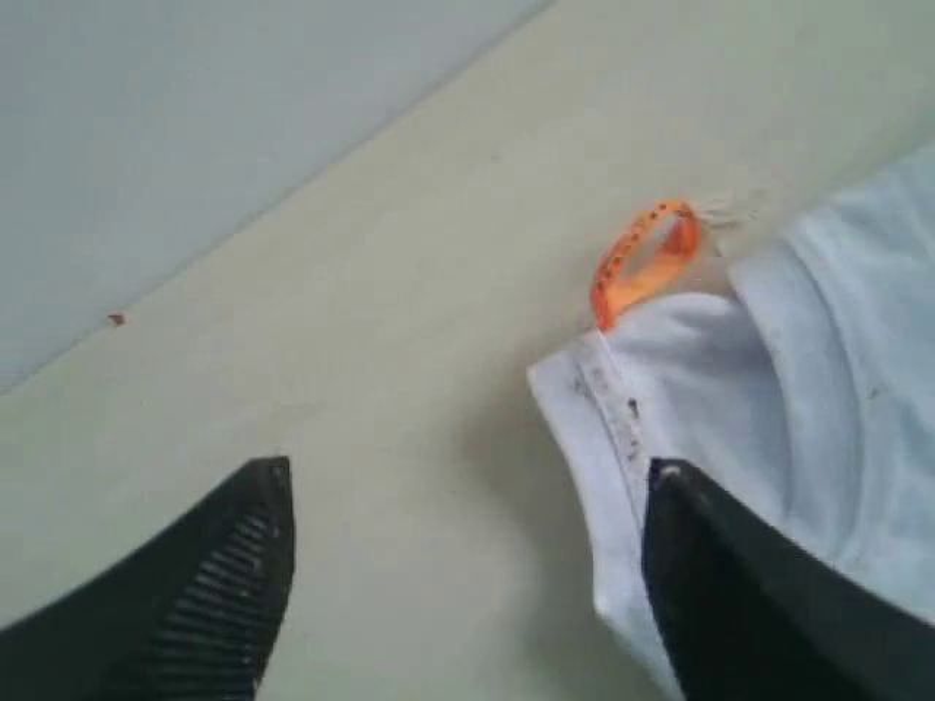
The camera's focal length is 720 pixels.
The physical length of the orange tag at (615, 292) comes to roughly 1.8 inches.
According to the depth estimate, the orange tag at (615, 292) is 9.6 inches from the camera.
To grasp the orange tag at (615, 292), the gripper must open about 0.8 inches.
